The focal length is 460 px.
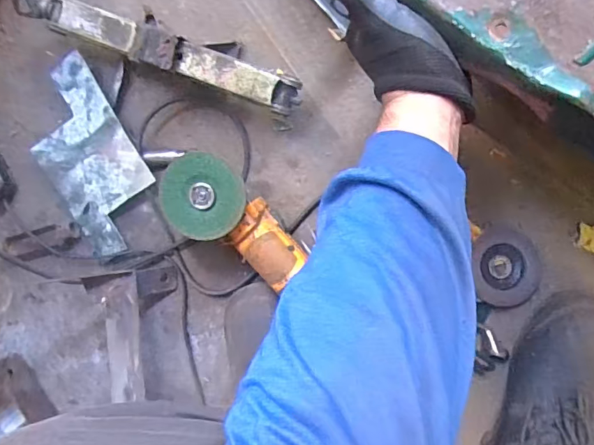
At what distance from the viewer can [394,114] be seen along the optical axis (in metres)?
0.32

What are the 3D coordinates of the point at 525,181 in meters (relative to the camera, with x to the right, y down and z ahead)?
(0.278, -0.050, 0.548)

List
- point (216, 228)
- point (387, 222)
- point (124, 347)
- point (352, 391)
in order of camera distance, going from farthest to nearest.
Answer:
point (124, 347)
point (216, 228)
point (387, 222)
point (352, 391)

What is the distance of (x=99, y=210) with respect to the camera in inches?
24.83

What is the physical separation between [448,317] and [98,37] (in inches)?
19.73

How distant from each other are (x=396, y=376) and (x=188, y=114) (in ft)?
1.60

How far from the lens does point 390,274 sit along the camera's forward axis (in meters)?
0.25

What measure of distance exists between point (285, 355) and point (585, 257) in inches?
18.81

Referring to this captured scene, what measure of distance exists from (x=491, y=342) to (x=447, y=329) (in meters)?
0.36

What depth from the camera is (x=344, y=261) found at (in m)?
0.26

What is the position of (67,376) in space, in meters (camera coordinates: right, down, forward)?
(-0.337, 0.226, 0.690)

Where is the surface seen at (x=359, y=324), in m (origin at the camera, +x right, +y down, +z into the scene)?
(0.032, 0.052, 0.233)

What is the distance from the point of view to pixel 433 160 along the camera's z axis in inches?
11.59

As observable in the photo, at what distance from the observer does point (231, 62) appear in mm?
516

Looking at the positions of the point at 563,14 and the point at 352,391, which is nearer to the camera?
the point at 352,391

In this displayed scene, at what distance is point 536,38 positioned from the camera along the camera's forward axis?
300 mm

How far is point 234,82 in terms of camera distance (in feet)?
1.71

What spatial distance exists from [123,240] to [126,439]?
42.1 cm

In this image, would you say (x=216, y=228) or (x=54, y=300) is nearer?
(x=216, y=228)

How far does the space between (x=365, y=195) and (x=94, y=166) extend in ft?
1.49

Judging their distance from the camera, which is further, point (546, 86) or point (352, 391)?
point (546, 86)

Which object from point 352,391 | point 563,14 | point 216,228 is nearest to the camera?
point 352,391

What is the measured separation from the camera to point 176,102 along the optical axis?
610 mm
